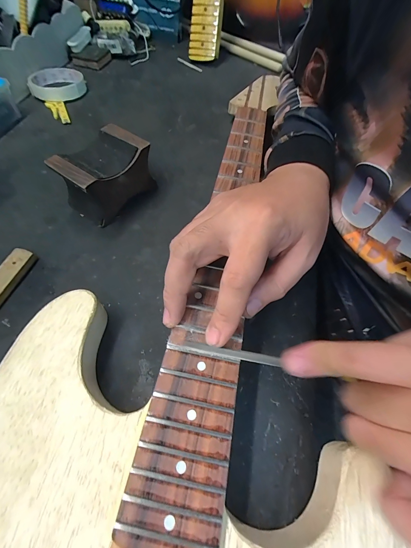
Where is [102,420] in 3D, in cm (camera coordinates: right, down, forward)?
(-6.7, 9.5, 16.2)

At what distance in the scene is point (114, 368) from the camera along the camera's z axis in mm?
210

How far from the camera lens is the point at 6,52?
0.371 metres

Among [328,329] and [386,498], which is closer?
[386,498]

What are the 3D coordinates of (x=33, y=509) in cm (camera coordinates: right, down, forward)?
(-9.6, 13.1, 13.8)

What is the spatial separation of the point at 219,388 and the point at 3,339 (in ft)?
0.637

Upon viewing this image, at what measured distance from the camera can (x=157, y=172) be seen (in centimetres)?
33.3

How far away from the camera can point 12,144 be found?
0.354m

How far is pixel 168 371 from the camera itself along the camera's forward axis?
172 millimetres

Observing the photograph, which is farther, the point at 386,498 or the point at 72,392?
the point at 72,392

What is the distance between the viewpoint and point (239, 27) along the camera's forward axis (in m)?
0.545

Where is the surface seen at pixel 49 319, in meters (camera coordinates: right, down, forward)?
(-0.121, 0.035, 0.192)

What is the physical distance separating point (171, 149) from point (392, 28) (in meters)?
0.267

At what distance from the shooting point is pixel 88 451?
15.3 cm

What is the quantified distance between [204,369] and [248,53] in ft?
2.211

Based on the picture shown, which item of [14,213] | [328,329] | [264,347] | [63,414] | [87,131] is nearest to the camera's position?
[63,414]

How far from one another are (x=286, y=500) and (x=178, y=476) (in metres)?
0.088

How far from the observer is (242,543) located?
0.137 m

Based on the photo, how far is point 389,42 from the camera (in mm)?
164

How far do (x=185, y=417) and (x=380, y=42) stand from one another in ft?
0.921

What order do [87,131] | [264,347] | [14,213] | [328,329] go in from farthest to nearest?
[87,131] → [328,329] → [14,213] → [264,347]

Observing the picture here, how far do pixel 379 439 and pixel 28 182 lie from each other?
426 millimetres
